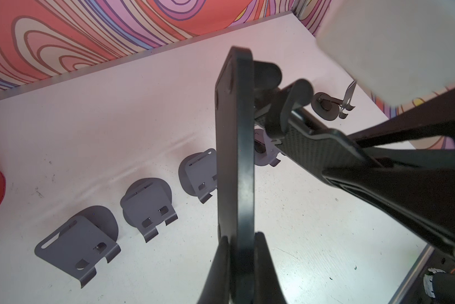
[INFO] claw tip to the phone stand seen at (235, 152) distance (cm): 5.1
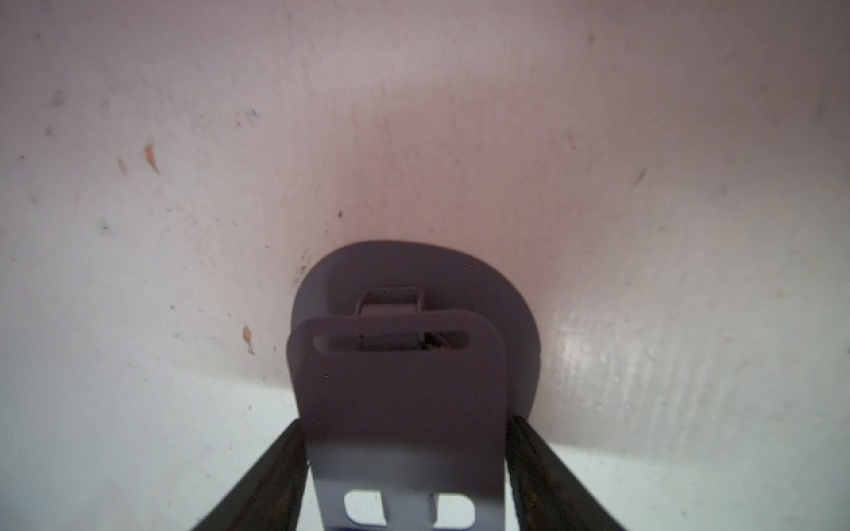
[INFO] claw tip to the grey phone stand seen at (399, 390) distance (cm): 2.4
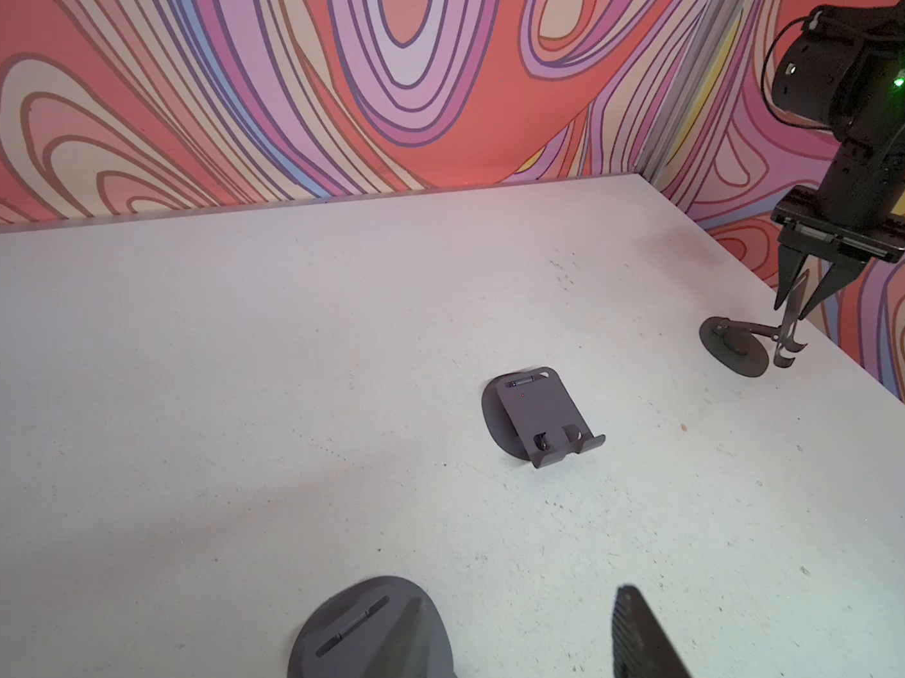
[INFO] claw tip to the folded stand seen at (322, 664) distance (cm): 17.3
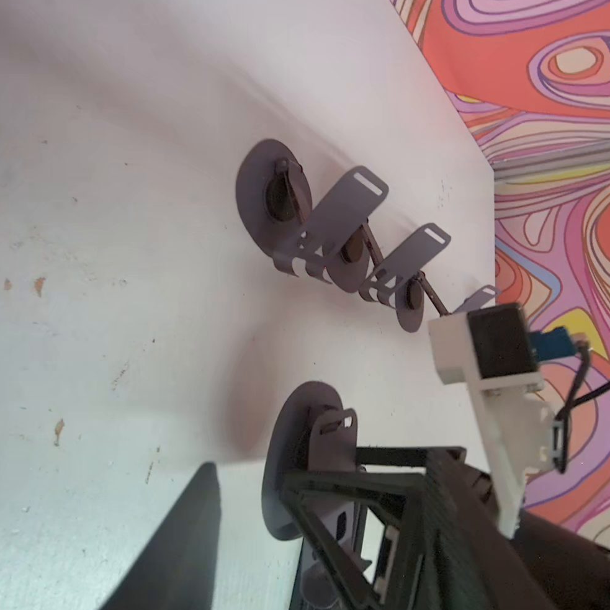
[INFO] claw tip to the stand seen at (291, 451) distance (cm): 15.1
